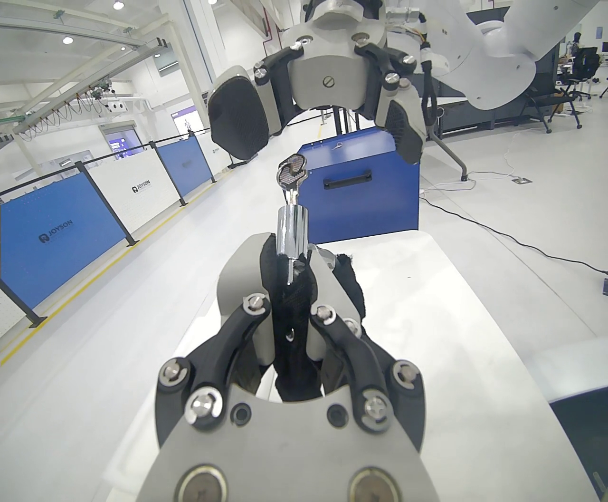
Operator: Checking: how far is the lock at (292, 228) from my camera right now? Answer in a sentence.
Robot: The lock at (292, 228) sits 0.4 ft from the camera.
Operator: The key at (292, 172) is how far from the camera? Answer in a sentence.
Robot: The estimated depth of the key at (292, 172) from the camera is 0.5 ft.
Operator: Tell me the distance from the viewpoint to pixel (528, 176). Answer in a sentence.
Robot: Pixel (528, 176) sits 6.4 ft from the camera.
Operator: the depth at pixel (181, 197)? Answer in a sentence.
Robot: The scene depth at pixel (181, 197) is 14.2 ft.
